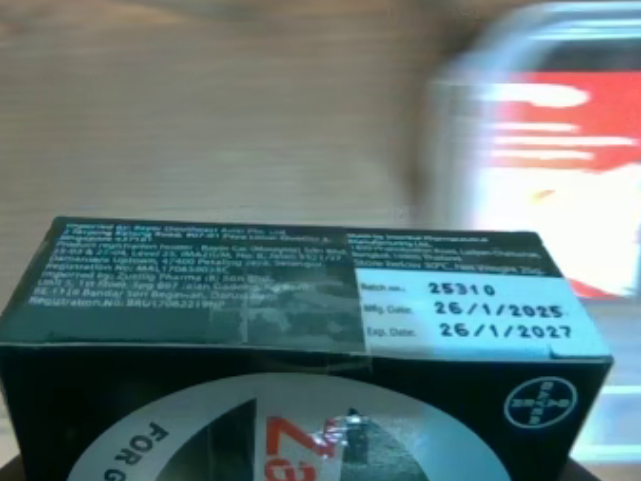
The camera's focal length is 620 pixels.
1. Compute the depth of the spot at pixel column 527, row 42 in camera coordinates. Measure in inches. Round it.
10 in
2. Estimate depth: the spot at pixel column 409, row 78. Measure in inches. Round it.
10 in
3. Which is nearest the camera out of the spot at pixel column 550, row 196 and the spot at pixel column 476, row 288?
the spot at pixel column 476, row 288
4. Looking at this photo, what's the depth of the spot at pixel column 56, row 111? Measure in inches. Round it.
10 in
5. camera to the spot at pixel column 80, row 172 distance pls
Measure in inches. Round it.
10 in
